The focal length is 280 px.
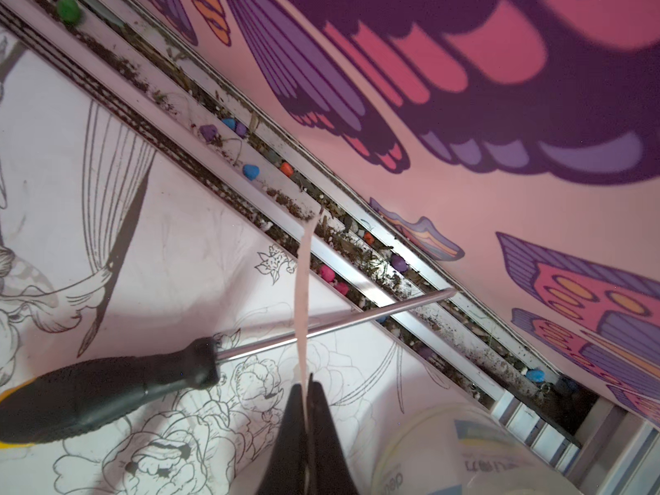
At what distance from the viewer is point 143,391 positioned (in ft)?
0.403

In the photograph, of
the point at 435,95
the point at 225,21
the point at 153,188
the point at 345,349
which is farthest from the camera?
the point at 345,349

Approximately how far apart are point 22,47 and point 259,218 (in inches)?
5.38

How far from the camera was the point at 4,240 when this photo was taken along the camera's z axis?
0.404 ft

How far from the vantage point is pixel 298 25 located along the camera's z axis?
0.091 m

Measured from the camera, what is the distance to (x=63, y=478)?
13.9 cm

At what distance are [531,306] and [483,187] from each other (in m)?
0.107

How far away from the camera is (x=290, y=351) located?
16.3 cm

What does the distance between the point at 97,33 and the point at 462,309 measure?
1.052 feet

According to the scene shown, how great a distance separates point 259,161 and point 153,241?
0.088 m

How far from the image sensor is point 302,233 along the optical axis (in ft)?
0.574

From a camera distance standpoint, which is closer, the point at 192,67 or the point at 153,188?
the point at 153,188

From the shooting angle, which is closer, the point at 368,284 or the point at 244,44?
the point at 244,44

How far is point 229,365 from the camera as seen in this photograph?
0.155 metres

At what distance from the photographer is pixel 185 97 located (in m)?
0.176

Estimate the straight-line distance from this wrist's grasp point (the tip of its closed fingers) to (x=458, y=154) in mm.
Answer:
94

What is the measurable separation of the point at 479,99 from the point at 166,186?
14.0cm

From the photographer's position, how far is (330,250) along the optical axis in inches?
7.13

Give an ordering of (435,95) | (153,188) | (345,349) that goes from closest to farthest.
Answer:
(435,95), (153,188), (345,349)

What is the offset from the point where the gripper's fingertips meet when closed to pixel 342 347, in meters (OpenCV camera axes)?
(0.017, 0.007, 0.075)

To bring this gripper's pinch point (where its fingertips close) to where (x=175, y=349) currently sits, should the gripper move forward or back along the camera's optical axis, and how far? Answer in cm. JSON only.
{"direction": "forward", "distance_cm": 5.2}

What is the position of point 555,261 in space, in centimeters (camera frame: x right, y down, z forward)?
(8.7, 0.5, 11.8)

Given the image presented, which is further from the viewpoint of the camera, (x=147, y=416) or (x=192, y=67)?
(x=192, y=67)

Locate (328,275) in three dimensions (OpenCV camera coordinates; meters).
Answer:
(-0.002, 0.017, 0.186)

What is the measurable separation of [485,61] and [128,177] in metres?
0.155

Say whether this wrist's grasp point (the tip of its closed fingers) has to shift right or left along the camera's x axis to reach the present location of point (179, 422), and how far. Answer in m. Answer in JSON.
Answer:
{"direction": "left", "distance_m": 0.075}

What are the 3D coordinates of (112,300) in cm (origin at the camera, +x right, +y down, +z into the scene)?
(-11.5, 2.6, 13.7)
